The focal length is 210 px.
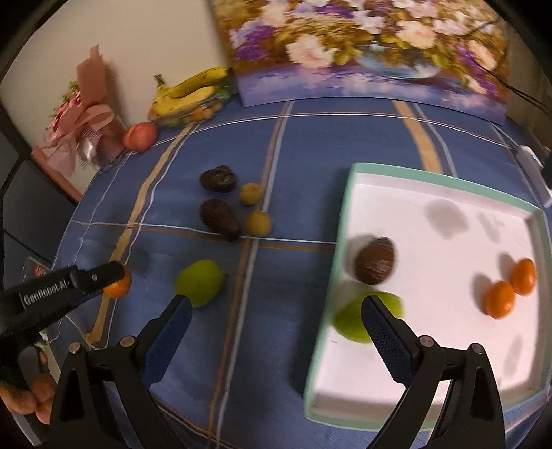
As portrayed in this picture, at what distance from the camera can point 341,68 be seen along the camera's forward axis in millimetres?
268

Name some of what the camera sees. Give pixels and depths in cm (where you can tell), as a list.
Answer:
- brown fruit (375, 264): 14.4 cm
- green fruit (352, 319): 13.1 cm
- power strip (530, 157)

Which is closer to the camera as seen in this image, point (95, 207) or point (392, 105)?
point (392, 105)

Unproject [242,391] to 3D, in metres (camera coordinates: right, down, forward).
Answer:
(-0.028, 0.134, 0.146)

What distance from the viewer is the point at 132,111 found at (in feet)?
1.51

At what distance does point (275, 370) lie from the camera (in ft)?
0.49

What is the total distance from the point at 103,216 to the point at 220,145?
0.955ft

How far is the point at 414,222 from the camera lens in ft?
0.58

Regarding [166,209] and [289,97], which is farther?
[289,97]

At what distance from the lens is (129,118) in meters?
0.49

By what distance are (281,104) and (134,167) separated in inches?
13.74

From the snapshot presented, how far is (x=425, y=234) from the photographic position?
16.7 centimetres

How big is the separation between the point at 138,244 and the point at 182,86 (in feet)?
1.17

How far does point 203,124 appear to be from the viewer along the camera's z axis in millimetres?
377

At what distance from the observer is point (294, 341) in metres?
0.16

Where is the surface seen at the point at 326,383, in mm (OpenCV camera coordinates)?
(41, 116, 135)

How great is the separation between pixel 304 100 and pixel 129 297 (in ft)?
1.40

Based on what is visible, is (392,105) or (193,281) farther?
(392,105)
